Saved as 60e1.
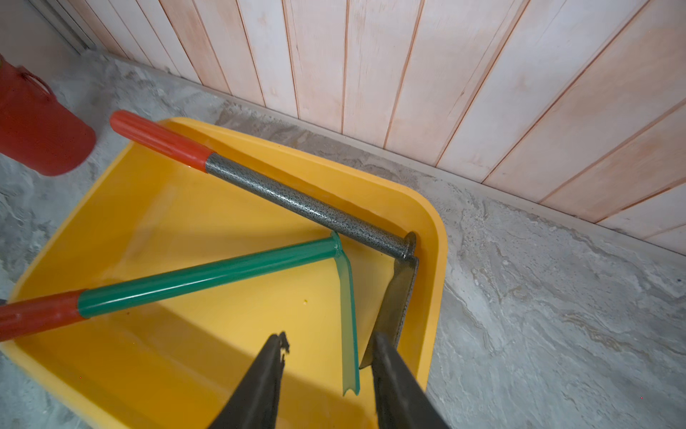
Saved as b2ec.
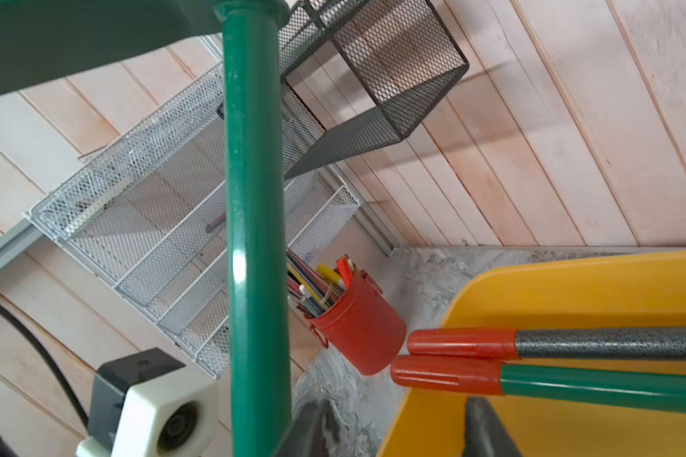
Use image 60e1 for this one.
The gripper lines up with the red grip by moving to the left.
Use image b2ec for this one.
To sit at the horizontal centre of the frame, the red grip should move left.
